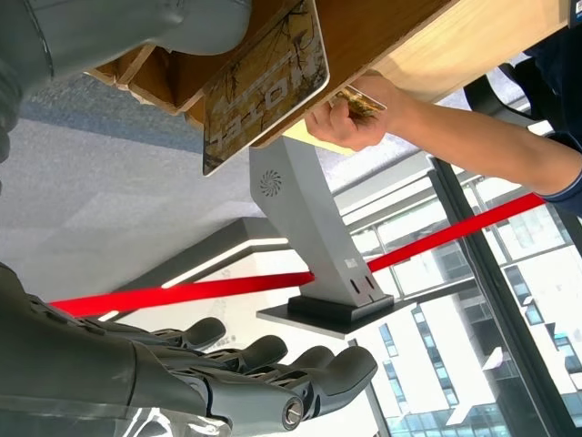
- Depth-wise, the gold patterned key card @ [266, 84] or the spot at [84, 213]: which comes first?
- the gold patterned key card @ [266, 84]
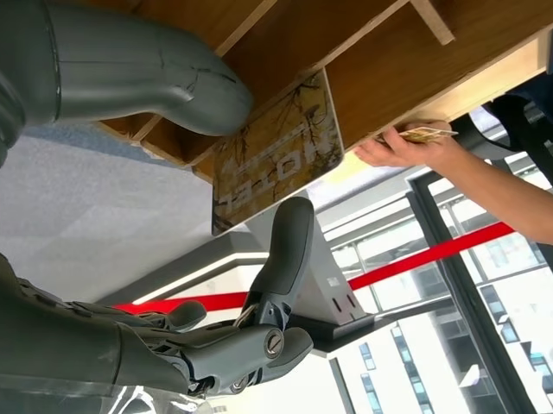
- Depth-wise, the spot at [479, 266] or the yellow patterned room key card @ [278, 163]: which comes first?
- the yellow patterned room key card @ [278, 163]
